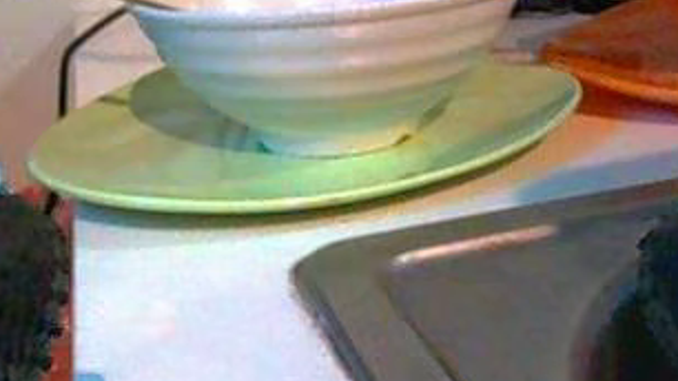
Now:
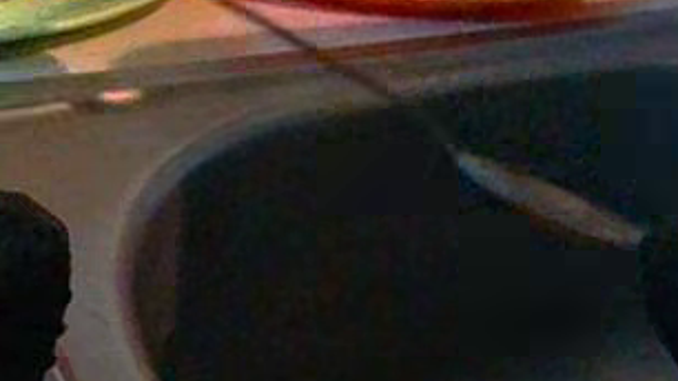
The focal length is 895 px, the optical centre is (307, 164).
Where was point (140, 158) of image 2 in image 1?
[573, 295]
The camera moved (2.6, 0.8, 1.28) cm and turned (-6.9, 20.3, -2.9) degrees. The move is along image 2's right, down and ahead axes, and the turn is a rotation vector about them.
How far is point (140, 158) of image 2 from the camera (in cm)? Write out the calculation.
In image 1: (573, 295)
Lens distortion: small
Without the rotation = (573, 295) rotated by (6.9, -20.3, 2.9) degrees = (243, 187)
Disparity in x = 243 - 140 = 103 px
Pixels from centre = 243 - 307 = -64 px
Depth = (focal length × move right - pixels from centre × move ahead) / disparity = (895 × 2.6 - (-64) × 1.28) / 103 = (2327 - (-81.92)) / 103 = 2408.92 / 103 = 23.4 cm
